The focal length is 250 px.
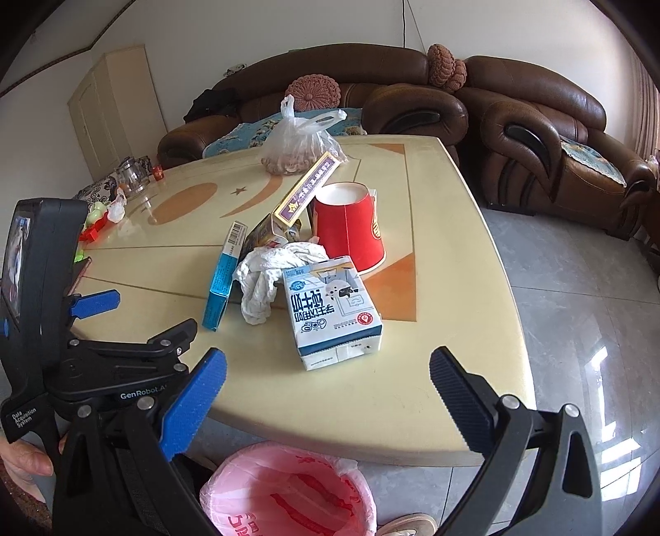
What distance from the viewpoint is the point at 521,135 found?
2.503ft

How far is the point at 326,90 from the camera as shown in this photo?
1.25m

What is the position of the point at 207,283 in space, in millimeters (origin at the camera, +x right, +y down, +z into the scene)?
(-154, 6, 303)

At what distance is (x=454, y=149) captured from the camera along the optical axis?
952 mm

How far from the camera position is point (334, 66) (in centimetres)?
122.8

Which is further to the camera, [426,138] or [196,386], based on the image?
[426,138]

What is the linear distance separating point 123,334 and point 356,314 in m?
0.31

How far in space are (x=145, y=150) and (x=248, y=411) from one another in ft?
9.58

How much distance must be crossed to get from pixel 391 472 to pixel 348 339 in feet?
1.68

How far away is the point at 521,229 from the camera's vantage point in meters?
0.98

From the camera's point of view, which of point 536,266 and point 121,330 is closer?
point 121,330

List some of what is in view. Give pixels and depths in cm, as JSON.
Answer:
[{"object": "upturned red paper cup", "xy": [351, 227], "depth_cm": 23.2}, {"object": "milk carton", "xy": [330, 305], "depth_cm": 19.5}, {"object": "pink bag", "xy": [289, 491], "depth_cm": 43.8}]

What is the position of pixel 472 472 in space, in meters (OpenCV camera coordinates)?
(0.353, 0.470, 0.398)

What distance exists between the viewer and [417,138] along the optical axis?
0.63 m

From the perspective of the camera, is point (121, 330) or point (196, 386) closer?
point (196, 386)

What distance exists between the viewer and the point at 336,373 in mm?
200

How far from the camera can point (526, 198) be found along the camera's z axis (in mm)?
976

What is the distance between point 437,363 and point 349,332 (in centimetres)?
8.0
